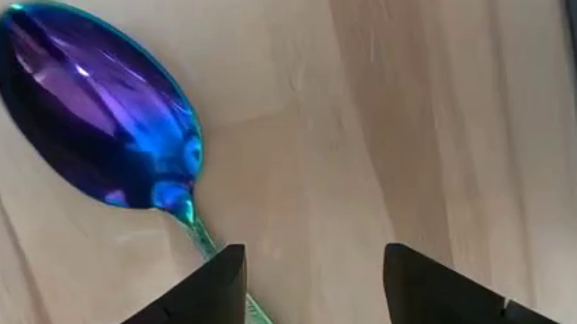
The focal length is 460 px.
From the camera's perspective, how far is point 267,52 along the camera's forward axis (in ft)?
0.452

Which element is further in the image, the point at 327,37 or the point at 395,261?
the point at 327,37

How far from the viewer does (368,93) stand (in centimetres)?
14.3

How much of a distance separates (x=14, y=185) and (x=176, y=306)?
0.095 metres

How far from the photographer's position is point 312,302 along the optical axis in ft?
0.508

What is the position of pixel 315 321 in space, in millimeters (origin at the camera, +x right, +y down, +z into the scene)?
(9, 56, 156)

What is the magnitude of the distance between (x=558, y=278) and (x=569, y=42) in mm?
82

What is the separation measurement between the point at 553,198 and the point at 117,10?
0.153 metres

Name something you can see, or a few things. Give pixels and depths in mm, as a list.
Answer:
- blue-purple spoon (100, 110): 111 mm

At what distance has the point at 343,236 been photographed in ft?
0.497

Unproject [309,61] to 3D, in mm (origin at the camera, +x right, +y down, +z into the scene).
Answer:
(6, -30, 139)

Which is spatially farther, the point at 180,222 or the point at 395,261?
the point at 180,222

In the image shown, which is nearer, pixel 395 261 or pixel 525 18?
pixel 395 261

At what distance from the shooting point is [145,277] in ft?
0.481

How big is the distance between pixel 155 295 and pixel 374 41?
0.107m

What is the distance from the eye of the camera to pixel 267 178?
0.476 ft

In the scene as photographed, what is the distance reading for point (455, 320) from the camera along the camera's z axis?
0.239ft

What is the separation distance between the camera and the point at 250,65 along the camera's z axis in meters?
0.138
